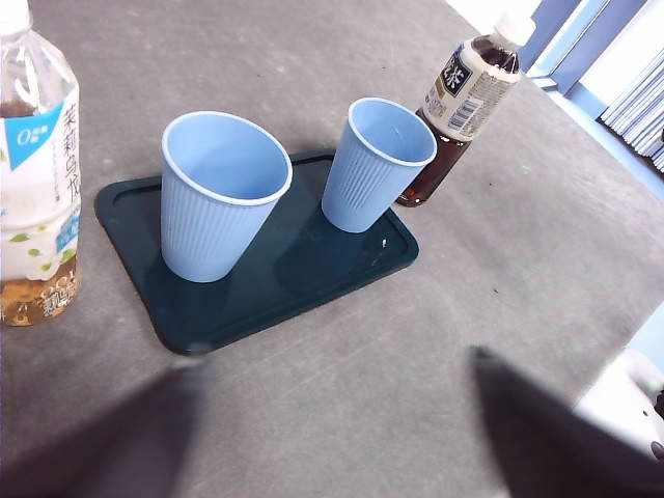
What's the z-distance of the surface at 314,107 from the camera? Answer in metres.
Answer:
0.571
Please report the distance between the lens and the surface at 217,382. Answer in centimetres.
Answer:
32.5
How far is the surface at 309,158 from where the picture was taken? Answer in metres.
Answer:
0.502
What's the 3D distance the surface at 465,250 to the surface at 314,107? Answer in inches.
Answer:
9.7
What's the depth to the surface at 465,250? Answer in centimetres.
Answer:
52.5
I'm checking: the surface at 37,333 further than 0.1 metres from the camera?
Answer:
yep
